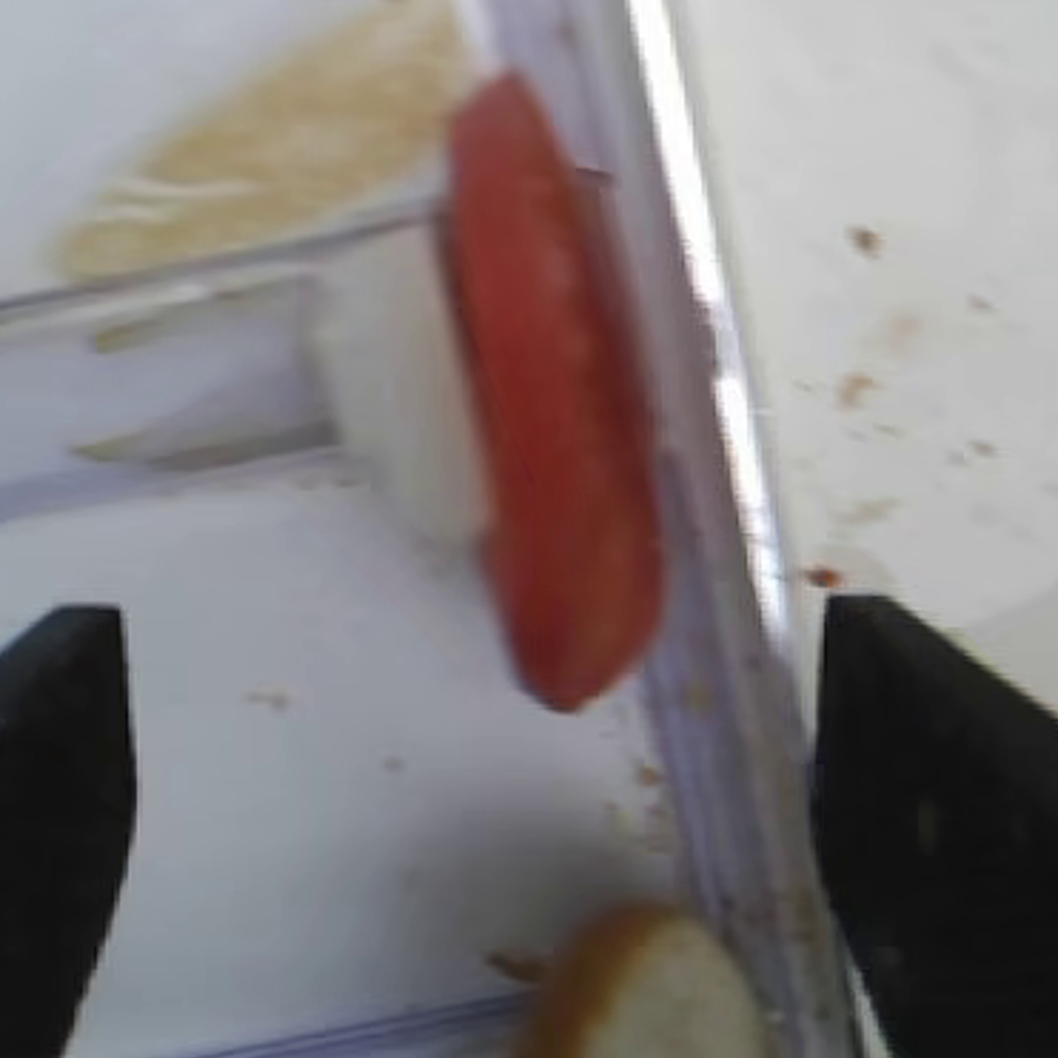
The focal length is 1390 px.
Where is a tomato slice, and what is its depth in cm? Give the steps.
Pixel: (571, 537)
Opposite edges: (516, 77), (594, 696)
Apparent size = sqrt((594 - 516)^2 + (696 - 77)^2) = 624 px
Physical size: about 8.2 cm
Depth = focal length * physical size / apparent size = 1390 * 8.2 / 624 = 18.3 cm
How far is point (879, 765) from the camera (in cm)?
10.3
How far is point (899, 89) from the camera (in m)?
0.21
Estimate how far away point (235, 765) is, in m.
0.24
